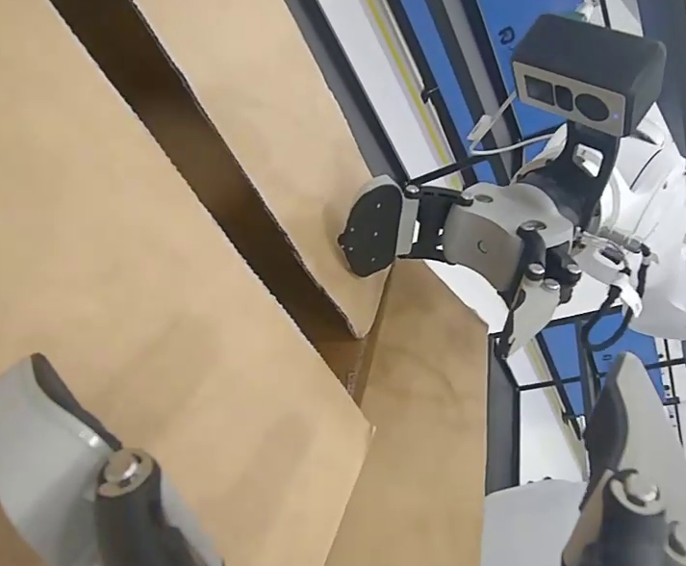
[INFO] proximity winner point (308, 432) vs point (626, 214): Point (308, 432)
[INFO] point (478, 213) ↔ point (547, 105) distance: 6.6 cm
[INFO] nearer to lens (point (619, 275) / point (547, 105)): Point (547, 105)
[INFO] point (478, 213) depth (from camera): 27.2 cm
[INFO] distance between point (626, 214) and point (335, 481): 26.4 cm
[INFO] depth of point (472, 104): 87.5 cm
[INFO] true distance point (472, 104) to point (308, 432): 82.5 cm
[INFO] point (335, 481) camera depth: 20.4 cm
